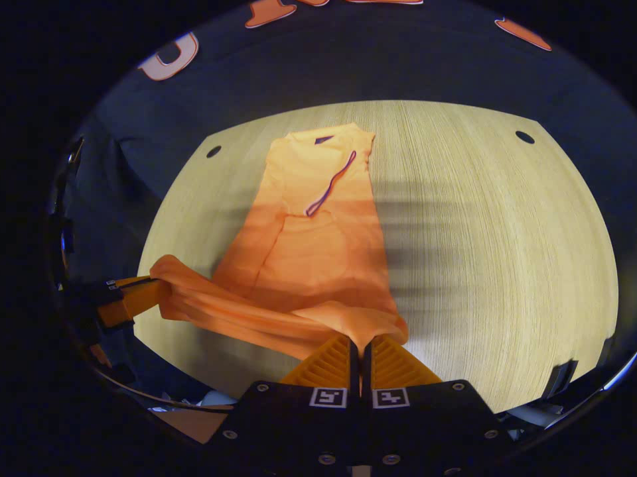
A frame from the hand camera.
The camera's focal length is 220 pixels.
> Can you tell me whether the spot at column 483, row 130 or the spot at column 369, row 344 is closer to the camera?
spot at column 369, row 344
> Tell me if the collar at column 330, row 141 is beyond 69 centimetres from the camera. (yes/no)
No
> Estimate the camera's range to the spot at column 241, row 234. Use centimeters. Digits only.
34.4
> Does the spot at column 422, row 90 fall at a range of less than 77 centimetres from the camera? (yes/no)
Yes
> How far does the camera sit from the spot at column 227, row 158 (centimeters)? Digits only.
51.2
